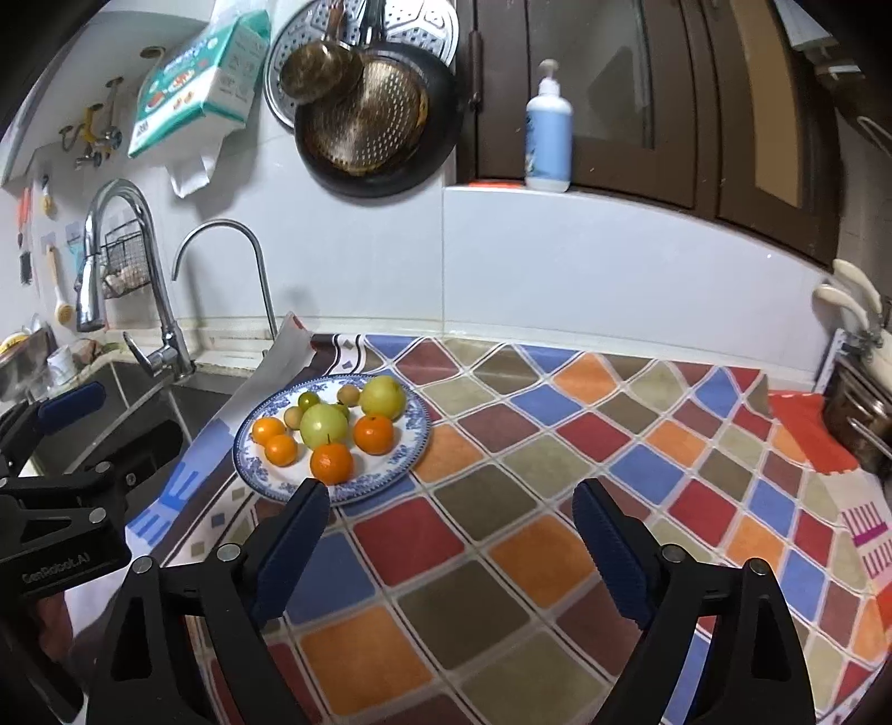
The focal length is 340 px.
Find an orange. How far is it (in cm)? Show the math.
Pixel: (373, 431)
Edges: (353, 435), (393, 435)
Apparent size = 393 - 353 = 40 px
True size ~ 3.9 cm
Distance from the camera = focal length * true size / apparent size = 340 * 3.9 / 40 = 33.1 cm
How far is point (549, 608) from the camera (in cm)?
19.6
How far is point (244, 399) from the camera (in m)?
0.37
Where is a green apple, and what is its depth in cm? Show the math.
Pixel: (382, 396)
Edges: (361, 392), (405, 400)
Apparent size = sqrt((405 - 361)**2 + (400 - 392)**2) = 45 px
True size ~ 4.8 cm
Distance from the camera = focal length * true size / apparent size = 340 * 4.8 / 45 = 36.3 cm
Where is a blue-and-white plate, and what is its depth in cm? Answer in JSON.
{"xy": [373, 472], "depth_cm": 30.4}
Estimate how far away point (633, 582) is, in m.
0.07
